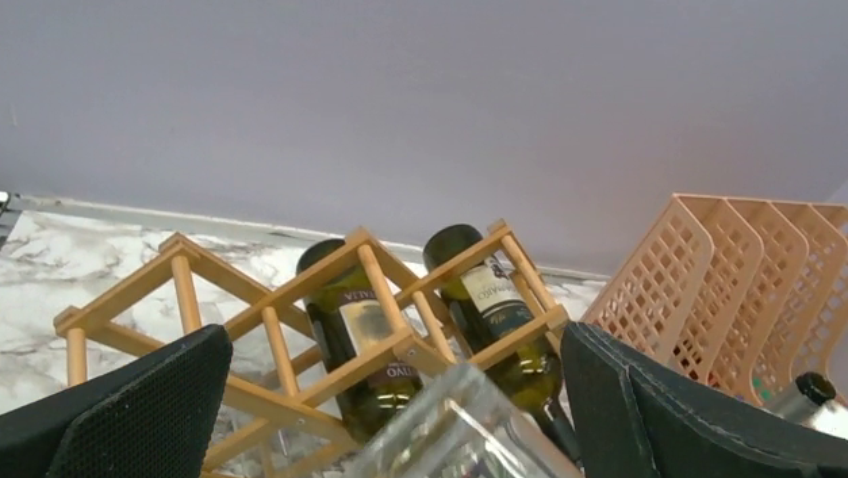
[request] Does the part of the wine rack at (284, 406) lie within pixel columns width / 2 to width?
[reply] No
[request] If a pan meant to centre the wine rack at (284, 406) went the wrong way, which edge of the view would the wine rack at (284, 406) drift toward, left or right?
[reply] Left
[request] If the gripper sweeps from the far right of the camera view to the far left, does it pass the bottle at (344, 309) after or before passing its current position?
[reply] After
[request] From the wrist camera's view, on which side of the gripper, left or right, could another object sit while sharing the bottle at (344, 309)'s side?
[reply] Left
